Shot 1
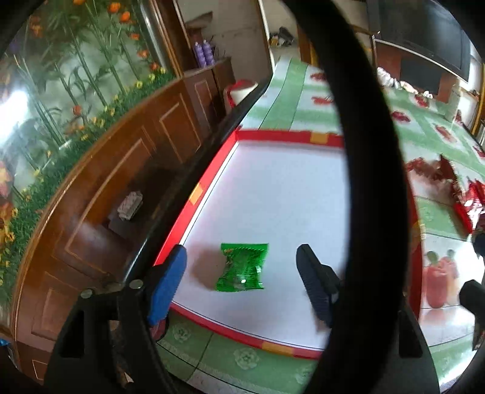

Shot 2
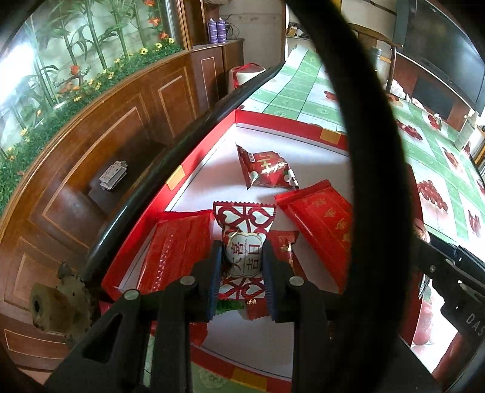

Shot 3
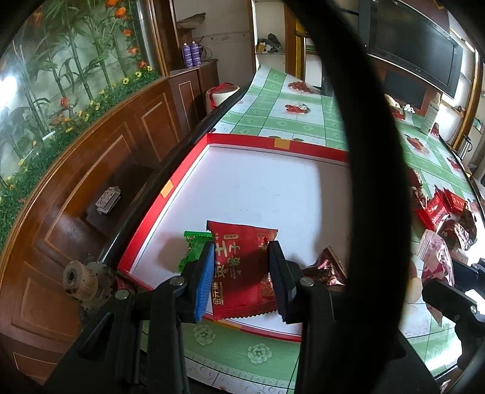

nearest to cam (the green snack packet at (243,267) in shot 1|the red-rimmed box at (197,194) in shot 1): green snack packet
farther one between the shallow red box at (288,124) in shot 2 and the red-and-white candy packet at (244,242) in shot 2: shallow red box
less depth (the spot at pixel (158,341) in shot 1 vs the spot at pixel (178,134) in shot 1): spot at pixel (158,341) in shot 1
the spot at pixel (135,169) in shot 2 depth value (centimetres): 64.8
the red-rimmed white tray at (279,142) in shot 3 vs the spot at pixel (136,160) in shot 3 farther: spot at pixel (136,160) in shot 3
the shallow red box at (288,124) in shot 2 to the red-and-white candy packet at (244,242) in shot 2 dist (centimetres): 17.6
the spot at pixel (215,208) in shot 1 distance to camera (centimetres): 22.7
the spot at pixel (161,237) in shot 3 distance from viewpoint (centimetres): 21.7
